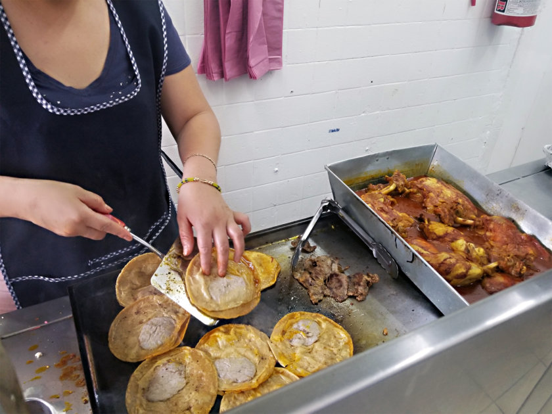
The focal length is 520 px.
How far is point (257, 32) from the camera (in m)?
1.192
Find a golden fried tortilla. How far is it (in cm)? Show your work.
Location: (309, 342)
Opposite edges: (270, 340), (352, 345)
Size in pixels = sqrt((352 - 270)**2 + (345 - 340)**2) = 82 px
Real size ~ 11.8 cm
Depth = focal length * real size / size in pixels = 520 * 11.8 / 82 = 74.8 cm
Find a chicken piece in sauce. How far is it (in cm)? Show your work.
Location: (443, 200)
Opposite edges: (409, 181), (474, 218)
Size in pixels = sqrt((474 - 409)**2 + (218 - 181)**2) = 75 px
Real size ~ 14.6 cm
Depth = focal length * real size / size in pixels = 520 * 14.6 / 75 = 101.2 cm
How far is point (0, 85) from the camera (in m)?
0.675
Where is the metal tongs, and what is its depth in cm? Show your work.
Location: (357, 229)
Opposite edges: (309, 223), (397, 266)
Size in pixels = sqrt((397 - 309)**2 + (266 - 223)**2) = 98 px
Real size ~ 16.6 cm
Depth = focal length * real size / size in pixels = 520 * 16.6 / 98 = 88.1 cm
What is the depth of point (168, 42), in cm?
81.0
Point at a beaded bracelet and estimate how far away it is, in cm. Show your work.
Location: (198, 180)
Opposite edges: (179, 183), (219, 186)
Size in pixels = sqrt((219 - 179)**2 + (186 - 183)**2) = 40 px
Real size ~ 6.0 cm
Depth = focal length * real size / size in pixels = 520 * 6.0 / 40 = 78.0 cm
